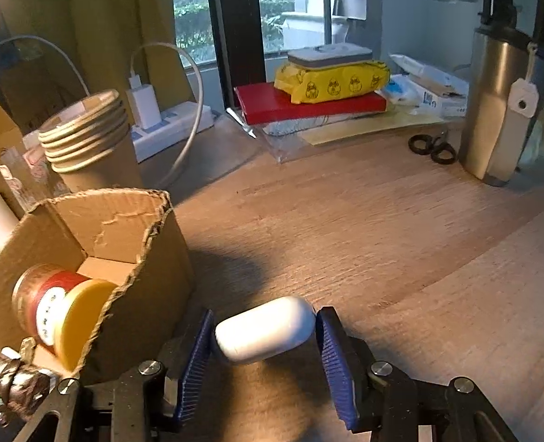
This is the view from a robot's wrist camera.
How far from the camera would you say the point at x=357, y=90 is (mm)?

around 312 millimetres

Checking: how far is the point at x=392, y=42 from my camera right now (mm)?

around 1765 millimetres

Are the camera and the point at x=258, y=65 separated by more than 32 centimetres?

yes

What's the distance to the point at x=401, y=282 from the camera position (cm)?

around 17.5 centimetres

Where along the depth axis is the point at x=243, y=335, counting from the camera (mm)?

around 101 millimetres

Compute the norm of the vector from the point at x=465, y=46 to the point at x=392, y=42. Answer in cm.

around 58.4 centimetres

